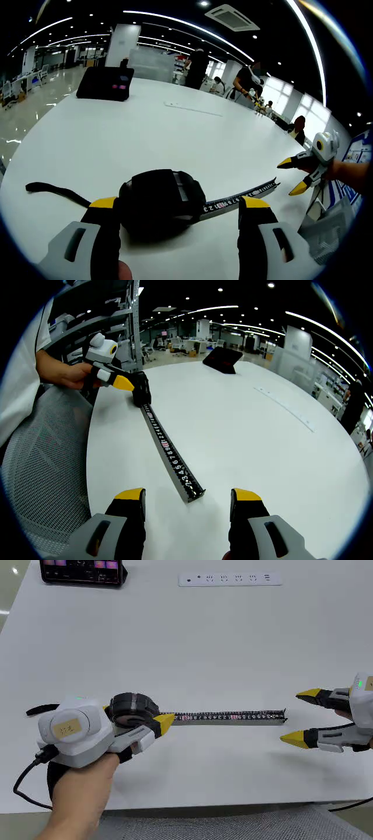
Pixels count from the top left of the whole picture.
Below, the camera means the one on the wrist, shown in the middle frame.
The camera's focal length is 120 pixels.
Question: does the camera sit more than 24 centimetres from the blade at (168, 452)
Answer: no

